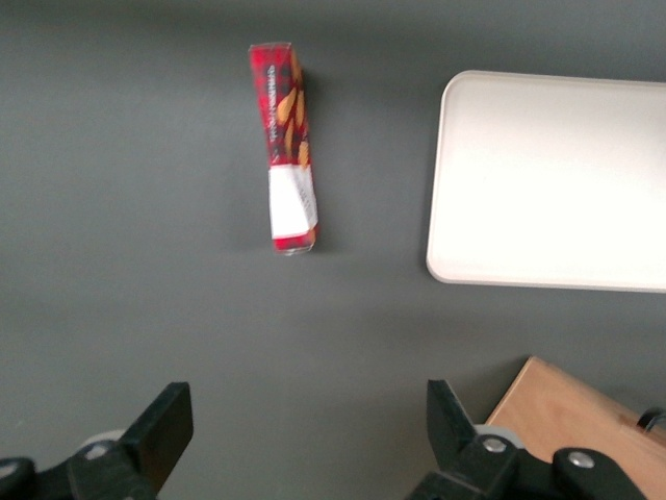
Where in the image can you see the tray? If something is missing from the image, reply 'N/A'.

(469, 188)

